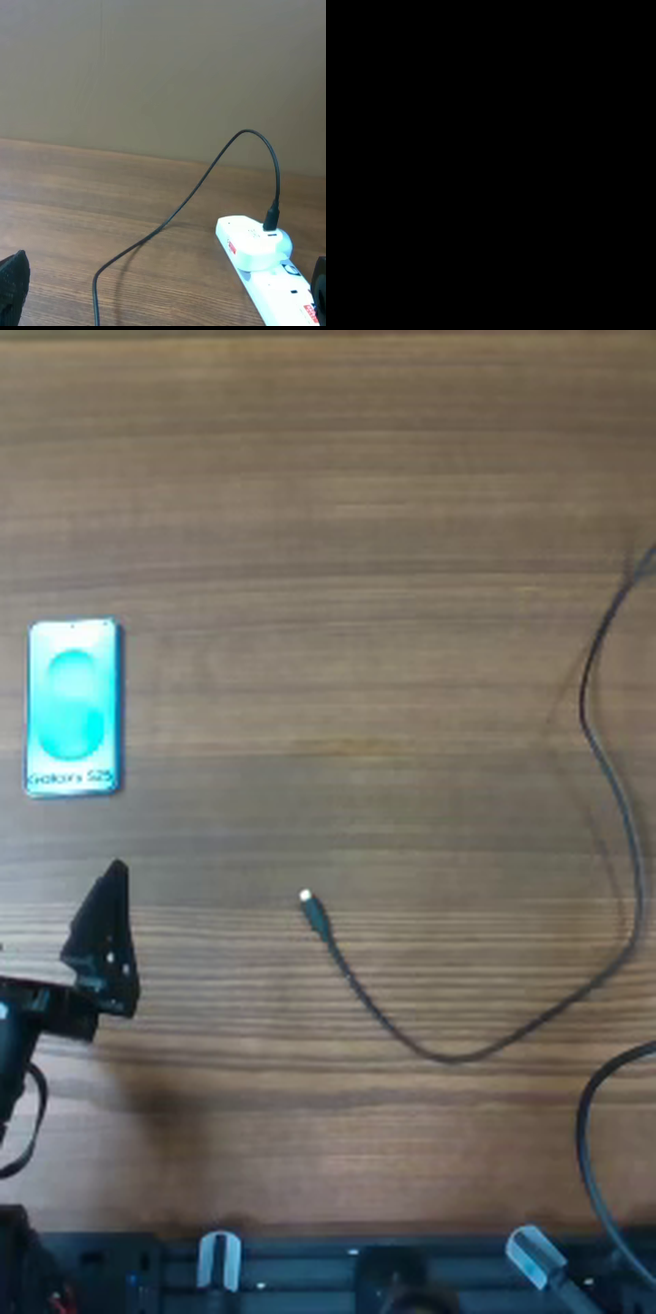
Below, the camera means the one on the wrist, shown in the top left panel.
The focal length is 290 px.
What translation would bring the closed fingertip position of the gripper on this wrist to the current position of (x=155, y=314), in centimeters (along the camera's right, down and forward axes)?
(-1.0, 11.6, 19.7)

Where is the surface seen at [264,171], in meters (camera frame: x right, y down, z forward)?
(0.214, 0.018, 0.611)

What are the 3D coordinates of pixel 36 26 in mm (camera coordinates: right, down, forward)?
(-245, -264, 572)

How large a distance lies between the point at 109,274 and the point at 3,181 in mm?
288

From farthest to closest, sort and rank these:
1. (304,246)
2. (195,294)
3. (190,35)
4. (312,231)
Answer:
(190,35), (312,231), (304,246), (195,294)

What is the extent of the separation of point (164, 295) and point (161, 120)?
1.235 feet

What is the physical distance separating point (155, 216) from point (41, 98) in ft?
1.252

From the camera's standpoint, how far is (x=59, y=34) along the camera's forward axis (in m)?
0.571

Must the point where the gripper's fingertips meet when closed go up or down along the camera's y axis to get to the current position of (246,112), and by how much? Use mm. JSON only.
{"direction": "up", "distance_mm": 136}

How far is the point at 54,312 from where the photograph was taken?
28.7 centimetres

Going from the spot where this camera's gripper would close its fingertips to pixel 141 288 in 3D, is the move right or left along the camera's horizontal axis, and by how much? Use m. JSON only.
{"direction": "left", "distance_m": 0.025}

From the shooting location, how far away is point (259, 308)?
29.8cm

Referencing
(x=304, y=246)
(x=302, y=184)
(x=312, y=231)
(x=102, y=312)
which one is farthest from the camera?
(x=302, y=184)

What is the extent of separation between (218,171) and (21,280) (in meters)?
0.528

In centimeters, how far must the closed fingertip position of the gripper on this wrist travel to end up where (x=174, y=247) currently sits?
29.6

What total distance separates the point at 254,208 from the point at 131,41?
0.376 meters

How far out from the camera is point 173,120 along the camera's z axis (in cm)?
60.6

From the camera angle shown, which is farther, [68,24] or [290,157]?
[290,157]

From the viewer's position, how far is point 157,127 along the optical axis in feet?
2.030

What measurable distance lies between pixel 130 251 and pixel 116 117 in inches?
13.09

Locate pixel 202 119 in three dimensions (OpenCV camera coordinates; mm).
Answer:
(80, -89, 595)

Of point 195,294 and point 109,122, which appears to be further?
point 109,122

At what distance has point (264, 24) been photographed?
0.506m

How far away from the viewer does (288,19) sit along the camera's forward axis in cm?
49.6

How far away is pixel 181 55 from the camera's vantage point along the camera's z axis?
55.1 centimetres

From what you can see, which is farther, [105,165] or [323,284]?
[105,165]

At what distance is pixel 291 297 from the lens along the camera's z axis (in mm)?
287
